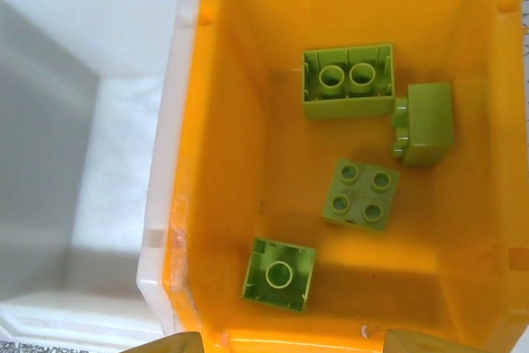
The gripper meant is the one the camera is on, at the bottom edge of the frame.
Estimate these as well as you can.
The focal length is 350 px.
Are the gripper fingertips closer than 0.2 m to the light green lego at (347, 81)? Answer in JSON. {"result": true}
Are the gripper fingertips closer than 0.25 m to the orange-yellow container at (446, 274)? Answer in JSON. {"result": true}
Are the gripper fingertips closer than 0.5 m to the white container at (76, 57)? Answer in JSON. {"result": true}
